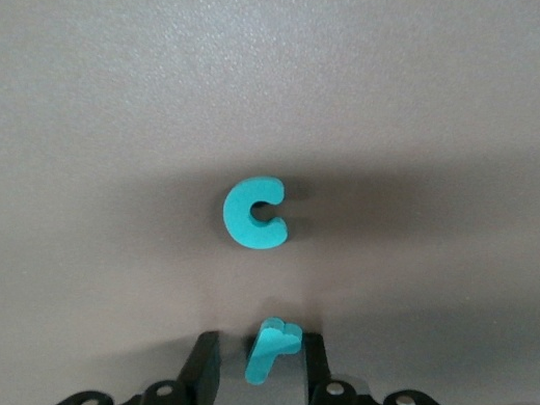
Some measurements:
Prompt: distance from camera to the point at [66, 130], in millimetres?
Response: Around 144mm

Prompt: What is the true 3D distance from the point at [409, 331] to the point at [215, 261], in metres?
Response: Around 0.080m

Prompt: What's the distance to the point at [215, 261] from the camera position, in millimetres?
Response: Around 151mm

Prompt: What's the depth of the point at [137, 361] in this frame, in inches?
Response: Around 6.3in

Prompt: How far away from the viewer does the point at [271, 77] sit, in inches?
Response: Around 5.4in

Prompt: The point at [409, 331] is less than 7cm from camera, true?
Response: No

